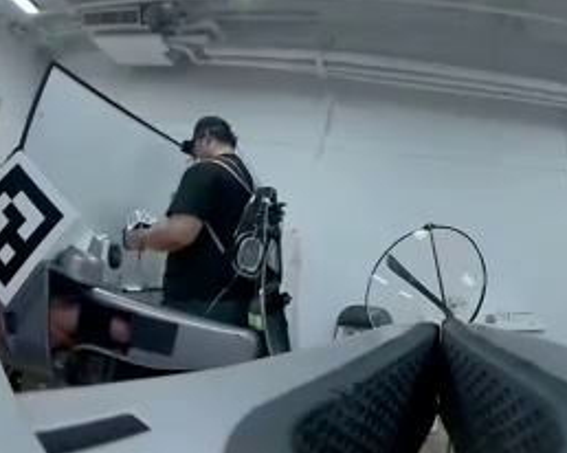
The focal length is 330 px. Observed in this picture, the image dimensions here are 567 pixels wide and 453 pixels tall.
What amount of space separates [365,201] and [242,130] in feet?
4.716

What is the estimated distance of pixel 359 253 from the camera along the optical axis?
114.73 inches

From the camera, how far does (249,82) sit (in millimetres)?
3481

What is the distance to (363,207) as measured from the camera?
2.957 meters

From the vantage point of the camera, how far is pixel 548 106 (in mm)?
2461

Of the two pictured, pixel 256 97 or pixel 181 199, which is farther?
pixel 256 97

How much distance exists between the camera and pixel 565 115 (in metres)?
2.385

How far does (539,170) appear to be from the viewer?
8.035ft

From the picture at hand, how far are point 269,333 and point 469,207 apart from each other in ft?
6.912

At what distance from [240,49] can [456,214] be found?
8.233 ft

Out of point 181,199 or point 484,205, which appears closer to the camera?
point 181,199

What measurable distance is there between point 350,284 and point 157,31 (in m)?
2.979

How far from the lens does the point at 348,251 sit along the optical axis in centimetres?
295.0

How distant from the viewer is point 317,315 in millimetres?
2962

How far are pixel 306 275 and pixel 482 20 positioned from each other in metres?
2.879

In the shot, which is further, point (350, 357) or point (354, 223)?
point (354, 223)

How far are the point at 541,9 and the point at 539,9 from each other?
1.00 inches

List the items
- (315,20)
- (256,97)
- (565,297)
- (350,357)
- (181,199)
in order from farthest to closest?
(256,97) > (315,20) > (565,297) > (181,199) > (350,357)

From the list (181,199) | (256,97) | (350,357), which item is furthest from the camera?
(256,97)

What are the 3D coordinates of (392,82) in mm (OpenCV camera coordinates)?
(881, -1261, 2651)

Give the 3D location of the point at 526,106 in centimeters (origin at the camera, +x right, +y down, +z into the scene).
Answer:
(234.2, -117.2, 254.5)

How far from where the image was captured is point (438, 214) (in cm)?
273.6

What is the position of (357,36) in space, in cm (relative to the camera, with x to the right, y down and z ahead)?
(58.5, -181.7, 286.8)
